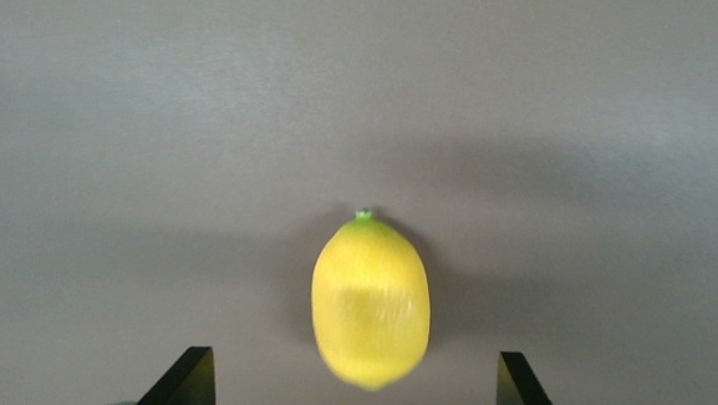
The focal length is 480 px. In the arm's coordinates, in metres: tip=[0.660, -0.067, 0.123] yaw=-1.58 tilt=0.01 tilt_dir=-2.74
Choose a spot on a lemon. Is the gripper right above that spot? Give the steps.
Lemon: pixel (370, 299)
Where the gripper would land: (365, 307)
Offset right in the picture: about 0.002 m
Offset up in the picture: about 0.004 m
Picture right, in the arm's axes = (cos(yaw), sin(yaw)) = (cos(-1.58), sin(-1.58)) = (-0.009, -1.000)
Picture up, in the arm's axes = (-sin(yaw), cos(yaw)) = (1.000, -0.009)
Move = offset right * picture right + offset up * picture up = 0.002 * (-0.009, -1.000) + 0.004 * (1.000, -0.009) = (0.004, -0.002) m
Goal = tip + move = (0.660, -0.067) + (0.004, -0.002) = (0.664, -0.069) m
Length of the move = sqrt(0.004^2 + (-0.002)^2) = 0.004 m
Lined up (within 0.02 m)? 0.004 < 0.02, so yes
